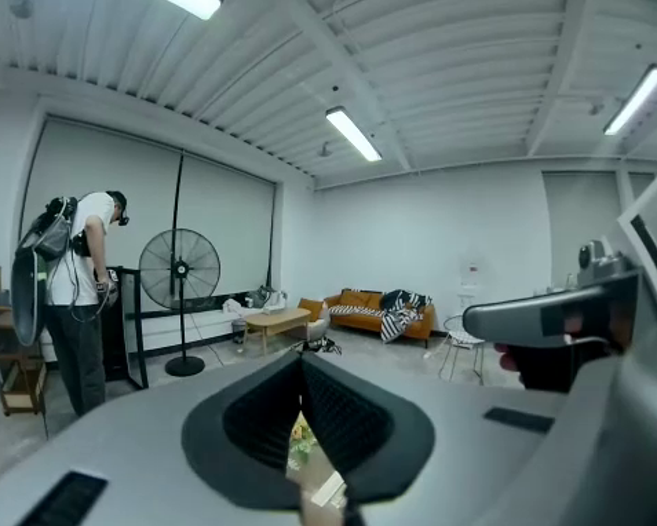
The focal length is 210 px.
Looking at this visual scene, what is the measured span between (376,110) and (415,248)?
6.866ft

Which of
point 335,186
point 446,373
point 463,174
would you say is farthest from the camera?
point 335,186

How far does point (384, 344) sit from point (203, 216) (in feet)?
9.686

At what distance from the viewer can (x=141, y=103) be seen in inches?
48.90

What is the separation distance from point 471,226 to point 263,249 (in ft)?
10.463

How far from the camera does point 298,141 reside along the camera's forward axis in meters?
2.593

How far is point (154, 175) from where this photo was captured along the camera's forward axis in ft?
5.579

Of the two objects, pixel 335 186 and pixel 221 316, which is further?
pixel 335 186

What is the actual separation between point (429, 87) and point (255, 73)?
1.626m

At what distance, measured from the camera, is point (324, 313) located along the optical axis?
308.0 centimetres

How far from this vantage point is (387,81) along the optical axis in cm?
152.6

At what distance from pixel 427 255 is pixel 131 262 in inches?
151.97

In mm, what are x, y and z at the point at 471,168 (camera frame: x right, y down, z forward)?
(2206, -1366, 2726)

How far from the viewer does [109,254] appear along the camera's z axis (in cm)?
137.3

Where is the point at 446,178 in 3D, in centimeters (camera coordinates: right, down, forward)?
(186.3, -126.6, 292.5)

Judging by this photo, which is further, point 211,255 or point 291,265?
point 291,265

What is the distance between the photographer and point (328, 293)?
390.5cm

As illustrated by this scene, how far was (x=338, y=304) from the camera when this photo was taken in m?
3.533

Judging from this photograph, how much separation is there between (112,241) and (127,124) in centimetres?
124.4

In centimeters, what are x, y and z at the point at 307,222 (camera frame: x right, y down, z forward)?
(-38.0, -77.0, 384.6)

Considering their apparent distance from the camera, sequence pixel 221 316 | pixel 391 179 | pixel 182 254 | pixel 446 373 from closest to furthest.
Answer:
pixel 182 254 < pixel 446 373 < pixel 221 316 < pixel 391 179

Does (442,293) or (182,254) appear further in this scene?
(442,293)

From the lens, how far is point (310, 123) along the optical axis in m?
2.190
